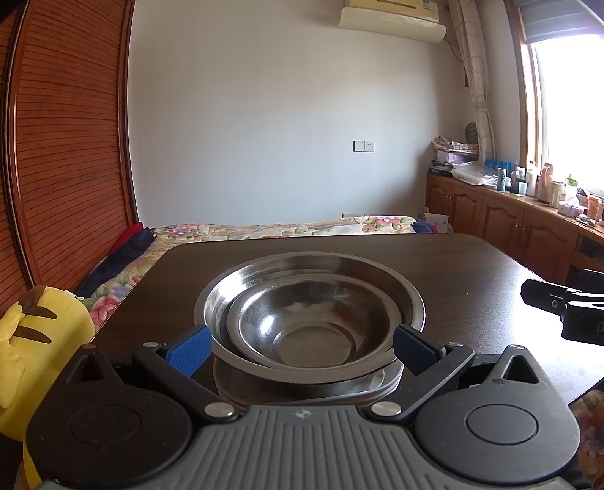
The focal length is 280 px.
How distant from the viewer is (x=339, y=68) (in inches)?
73.56

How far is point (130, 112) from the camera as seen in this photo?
71.43 inches

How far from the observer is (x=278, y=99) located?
1928 mm

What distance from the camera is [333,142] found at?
2.069 meters

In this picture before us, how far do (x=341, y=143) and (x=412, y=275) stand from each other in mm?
1864

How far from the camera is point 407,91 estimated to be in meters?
1.952

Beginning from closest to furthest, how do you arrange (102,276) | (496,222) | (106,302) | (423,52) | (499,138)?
(106,302) → (102,276) → (496,222) → (499,138) → (423,52)

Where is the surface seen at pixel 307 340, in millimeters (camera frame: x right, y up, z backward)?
(4, -81, -232)

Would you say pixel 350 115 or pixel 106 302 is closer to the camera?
pixel 106 302

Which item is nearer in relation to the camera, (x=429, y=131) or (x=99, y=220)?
(x=99, y=220)

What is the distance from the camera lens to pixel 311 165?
2.114 metres

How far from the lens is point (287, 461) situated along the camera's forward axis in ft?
0.141

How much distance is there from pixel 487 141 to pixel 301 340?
220.5cm

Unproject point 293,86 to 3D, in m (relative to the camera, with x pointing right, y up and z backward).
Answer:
(-0.065, 1.195, -1.901)

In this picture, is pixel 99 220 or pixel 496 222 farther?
pixel 496 222

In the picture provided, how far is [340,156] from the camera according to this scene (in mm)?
2110

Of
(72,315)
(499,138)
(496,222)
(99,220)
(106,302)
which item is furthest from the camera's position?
(499,138)

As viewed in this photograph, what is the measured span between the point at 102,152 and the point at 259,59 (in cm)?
143.0

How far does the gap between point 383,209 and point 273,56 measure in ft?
4.961

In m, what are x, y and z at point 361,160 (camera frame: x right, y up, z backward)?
(0.460, 0.667, -2.129)

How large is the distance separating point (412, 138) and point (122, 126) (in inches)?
79.98

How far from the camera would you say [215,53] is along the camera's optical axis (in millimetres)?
1744

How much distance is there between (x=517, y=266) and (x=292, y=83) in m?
1.986
